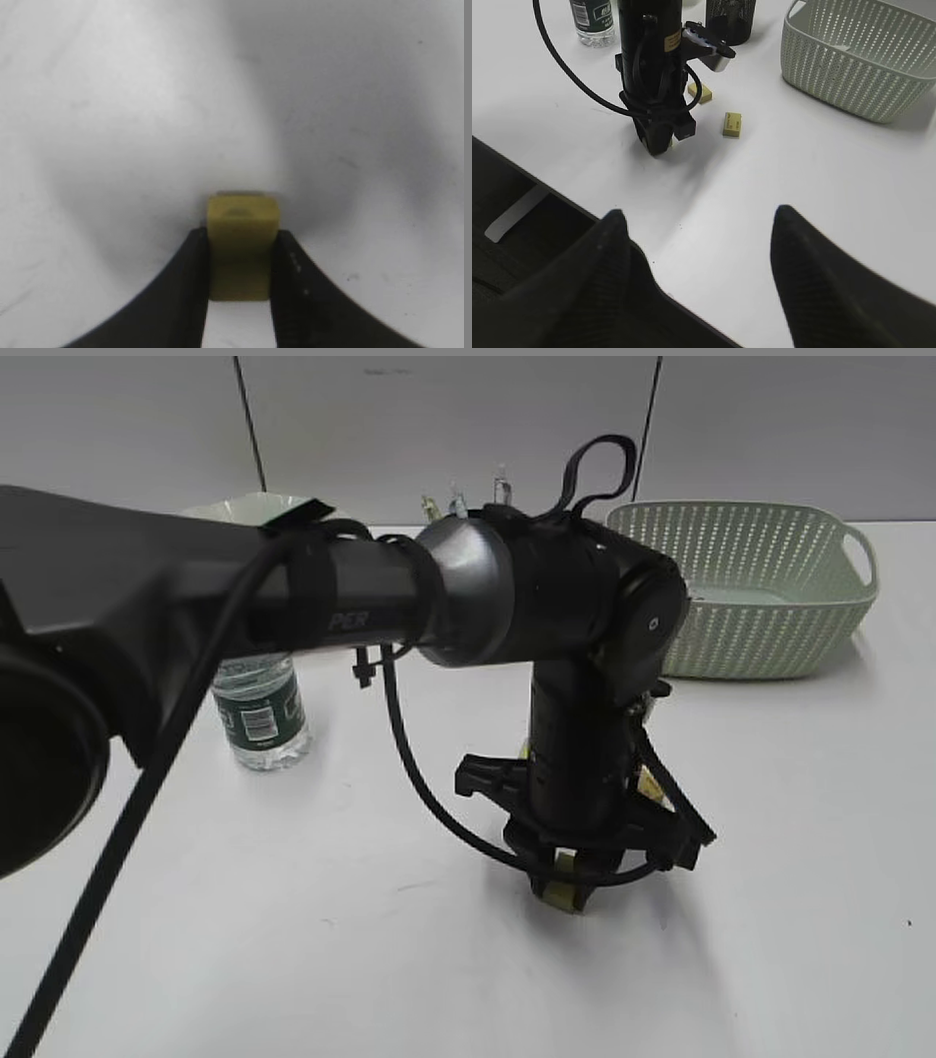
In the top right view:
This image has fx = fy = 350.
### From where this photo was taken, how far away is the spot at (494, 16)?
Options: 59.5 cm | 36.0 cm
59.5 cm

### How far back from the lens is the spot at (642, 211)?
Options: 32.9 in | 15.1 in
15.1 in

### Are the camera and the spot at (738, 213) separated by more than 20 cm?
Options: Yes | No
Yes

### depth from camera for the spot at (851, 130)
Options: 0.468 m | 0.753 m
0.468 m

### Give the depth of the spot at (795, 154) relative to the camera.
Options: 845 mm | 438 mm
438 mm

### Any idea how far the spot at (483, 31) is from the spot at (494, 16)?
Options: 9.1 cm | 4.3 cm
4.3 cm

